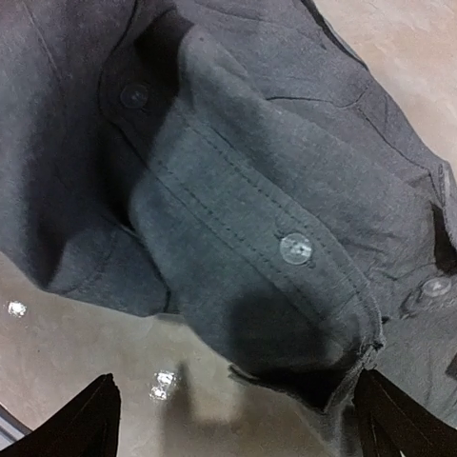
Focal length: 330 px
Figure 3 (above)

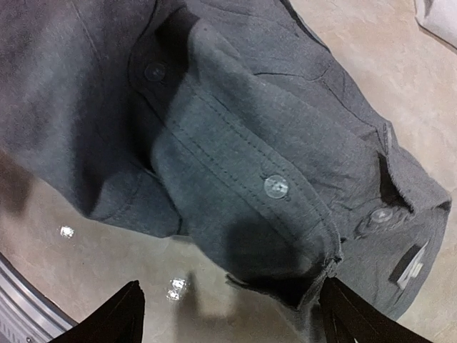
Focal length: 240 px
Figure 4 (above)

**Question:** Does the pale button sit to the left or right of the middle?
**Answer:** right

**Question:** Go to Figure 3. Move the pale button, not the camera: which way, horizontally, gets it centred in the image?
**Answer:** left

